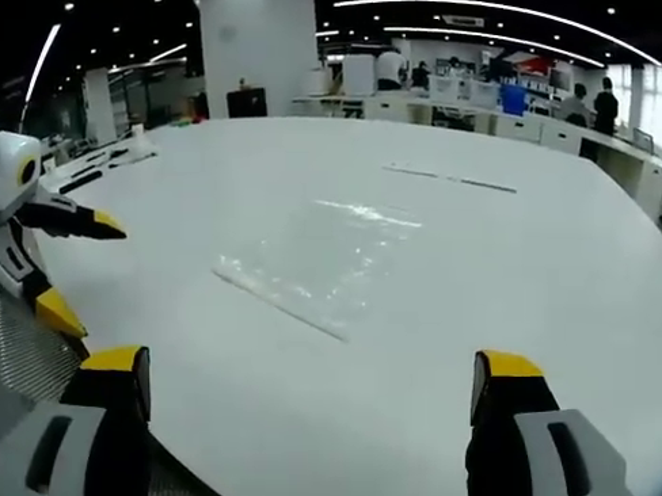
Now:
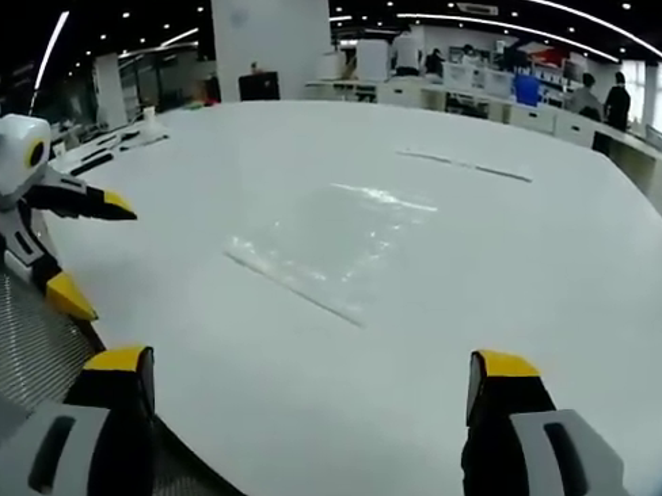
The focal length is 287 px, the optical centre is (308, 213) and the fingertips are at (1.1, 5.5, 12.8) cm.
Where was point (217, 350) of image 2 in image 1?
[206, 365]
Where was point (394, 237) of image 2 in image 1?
[379, 253]
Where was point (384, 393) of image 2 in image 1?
[373, 405]
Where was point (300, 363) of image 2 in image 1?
[287, 378]
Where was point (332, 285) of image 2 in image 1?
[317, 302]
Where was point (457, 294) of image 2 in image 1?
[444, 307]
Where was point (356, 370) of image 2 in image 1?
[343, 384]
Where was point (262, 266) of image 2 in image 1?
[248, 283]
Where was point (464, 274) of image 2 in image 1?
[450, 287]
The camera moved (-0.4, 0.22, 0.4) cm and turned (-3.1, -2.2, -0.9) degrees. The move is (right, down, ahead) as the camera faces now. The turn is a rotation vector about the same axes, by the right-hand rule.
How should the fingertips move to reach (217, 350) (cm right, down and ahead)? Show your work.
Match in image 1: (206, 365)
Lens distortion: too large to triangulate
Depth ~ 19.5 cm
Right of the camera ~ -7.0 cm
Down from the camera ~ 10.5 cm
From the fingertips = (right, down, depth) - fingertips = (-7.0, 10.5, 19.5) - (1.1, 5.5, 12.8) = (-8.1, 5.0, 6.7) cm
Between the fingers? no
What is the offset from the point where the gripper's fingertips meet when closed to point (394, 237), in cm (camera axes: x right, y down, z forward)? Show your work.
Match in image 1: (379, 253)
Lens distortion: small
Without the rotation = (379, 253) rotated by (3.1, 2.2, 0.9) degrees = (390, 239)
Shift in x = 390 - 394 = -4 px, too small to triangulate
Depth ~ 31.0 cm
Right of the camera ~ 9.5 cm
Down from the camera ~ 2.7 cm
From the fingertips = (right, down, depth) - fingertips = (9.5, 2.7, 31.0) - (1.1, 5.5, 12.8) = (8.4, -2.8, 18.2) cm
Between the fingers? no
